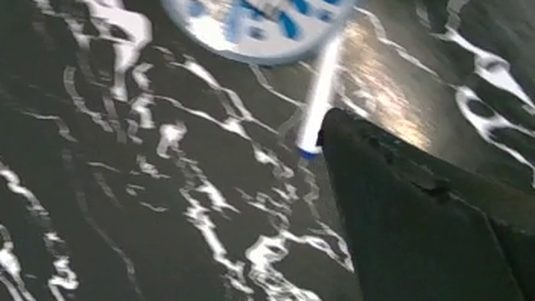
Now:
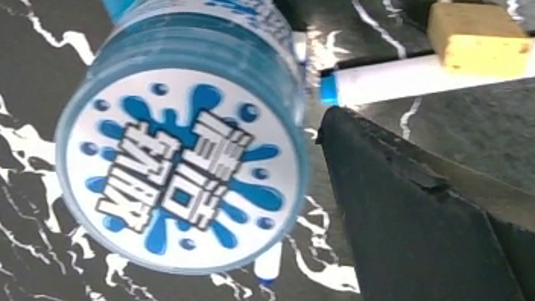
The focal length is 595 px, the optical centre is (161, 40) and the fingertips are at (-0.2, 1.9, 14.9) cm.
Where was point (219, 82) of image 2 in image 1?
out of view
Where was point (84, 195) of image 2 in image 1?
out of view
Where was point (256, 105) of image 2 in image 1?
out of view
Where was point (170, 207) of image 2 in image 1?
out of view
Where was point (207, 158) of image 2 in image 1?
out of view
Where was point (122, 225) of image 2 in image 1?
[203, 12]
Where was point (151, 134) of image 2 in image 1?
out of view
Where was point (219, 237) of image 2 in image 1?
[285, 28]
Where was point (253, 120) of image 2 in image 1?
out of view
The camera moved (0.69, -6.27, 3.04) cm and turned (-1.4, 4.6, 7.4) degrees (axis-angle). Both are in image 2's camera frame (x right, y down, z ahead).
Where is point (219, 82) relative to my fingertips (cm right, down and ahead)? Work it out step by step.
Match in image 1: out of view, so can't triangulate
Estimated depth ≈ 13.6 cm
Right of the camera = (x − centre x) × depth / focal length = (219 − 161) × 13.6 / 595 = 1.3 cm
Down from the camera = (y − centre y) × depth / focal length = (82 − 40) × 13.6 / 595 = 1.0 cm
From the fingertips = (right, down, depth) − fingertips = (1.3, 1.0, 13.6) − (-0.2, 1.9, 14.9) = (1.5, -0.9, -1.3) cm
Between the fingers? maybe
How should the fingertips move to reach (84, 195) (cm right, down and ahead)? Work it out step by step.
Match in image 1: out of view, so can't triangulate
Estimated depth ≈ 15.4 cm
Right of the camera = (x − centre x) × depth / focal length = (84 − 161) × 15.4 / 595 = -2.0 cm
Down from the camera = (y − centre y) × depth / focal length = (195 − 40) × 15.4 / 595 = 4.0 cm
From the fingertips = (right, down, depth) − fingertips = (-2.0, 4.0, 15.4) − (-0.2, 1.9, 14.9) = (-1.8, 2.1, 0.5) cm
Between the fingers? maybe
